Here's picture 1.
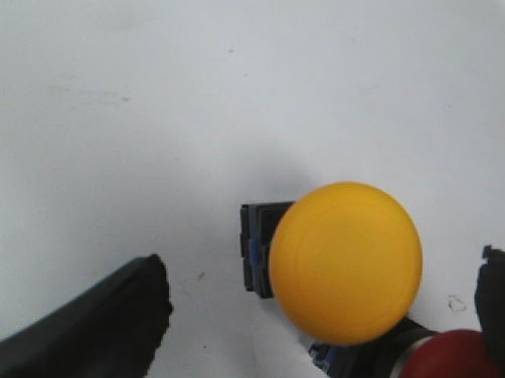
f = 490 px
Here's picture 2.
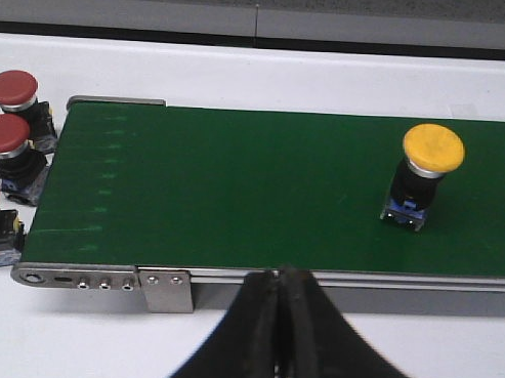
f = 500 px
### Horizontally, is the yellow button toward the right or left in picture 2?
right

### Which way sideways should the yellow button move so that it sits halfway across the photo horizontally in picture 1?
left

